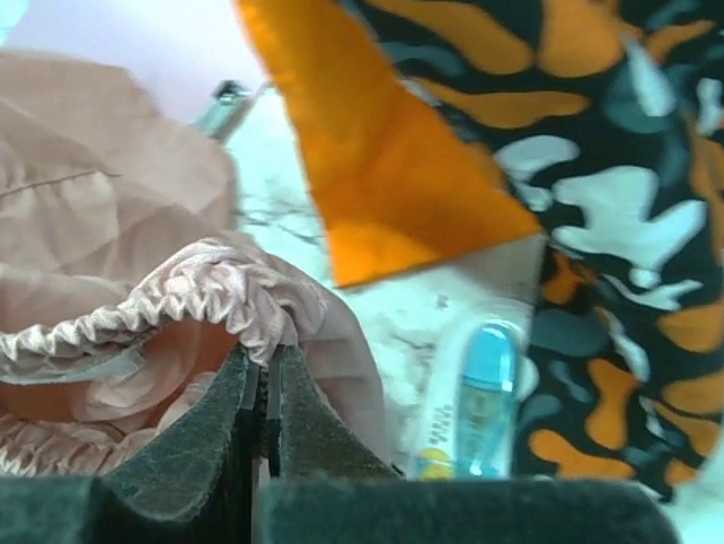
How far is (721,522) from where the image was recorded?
331 mm

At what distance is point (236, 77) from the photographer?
51.1 cm

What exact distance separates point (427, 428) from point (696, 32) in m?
0.235

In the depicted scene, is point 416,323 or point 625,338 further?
point 416,323

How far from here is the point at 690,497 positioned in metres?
0.339

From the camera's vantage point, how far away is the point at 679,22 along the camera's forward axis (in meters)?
0.289

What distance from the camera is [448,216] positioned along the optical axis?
1.355 ft

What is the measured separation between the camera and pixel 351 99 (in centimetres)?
32.3

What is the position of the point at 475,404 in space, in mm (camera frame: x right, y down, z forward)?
(60, 71, 374)

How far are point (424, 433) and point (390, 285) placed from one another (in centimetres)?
9.1

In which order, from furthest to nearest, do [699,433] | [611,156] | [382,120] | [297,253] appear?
1. [297,253]
2. [382,120]
3. [699,433]
4. [611,156]

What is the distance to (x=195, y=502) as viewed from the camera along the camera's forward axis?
6.5cm

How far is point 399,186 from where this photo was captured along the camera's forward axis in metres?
0.423

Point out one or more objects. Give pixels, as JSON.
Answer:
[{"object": "waistband", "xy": [21, 334]}]

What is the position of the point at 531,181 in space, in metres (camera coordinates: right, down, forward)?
(0.052, -0.028, 0.216)

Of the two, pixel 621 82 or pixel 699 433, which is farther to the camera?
pixel 699 433

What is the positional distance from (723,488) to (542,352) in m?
0.101

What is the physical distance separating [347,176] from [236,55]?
177mm
